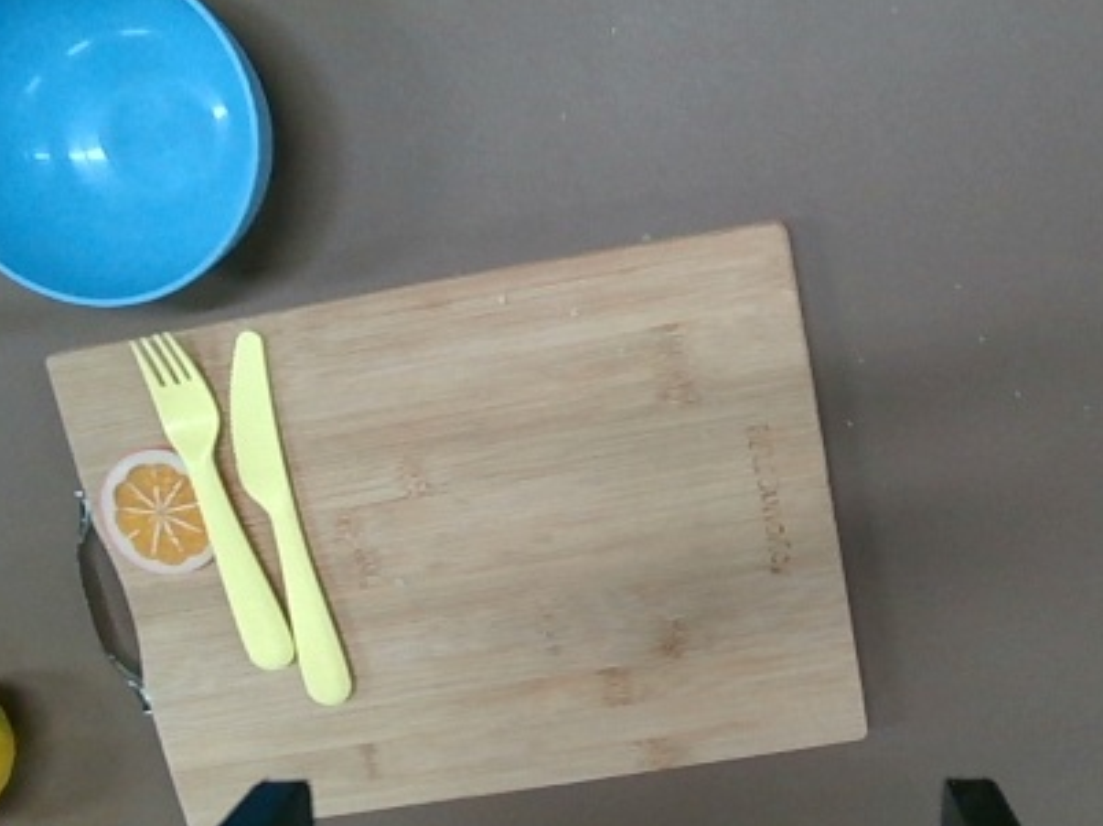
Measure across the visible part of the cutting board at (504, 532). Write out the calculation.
Real size ≈ 32.2 cm
Edge pixels: (127, 594), (828, 479)
Apparent size = √((828 − 127)² + (594 − 479)²) = 710 px
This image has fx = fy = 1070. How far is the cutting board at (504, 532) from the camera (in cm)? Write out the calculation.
Distance = focal length × real size / apparent size = 1070 × 32.2 / 710 = 48.5 cm
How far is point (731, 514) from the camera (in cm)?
46.5
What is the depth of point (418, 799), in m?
0.500
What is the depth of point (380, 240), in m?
0.461
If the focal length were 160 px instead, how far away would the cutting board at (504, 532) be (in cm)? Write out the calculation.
Distance = focal length × real size / apparent size = 160 × 32.2 / 710 = 7.3 cm
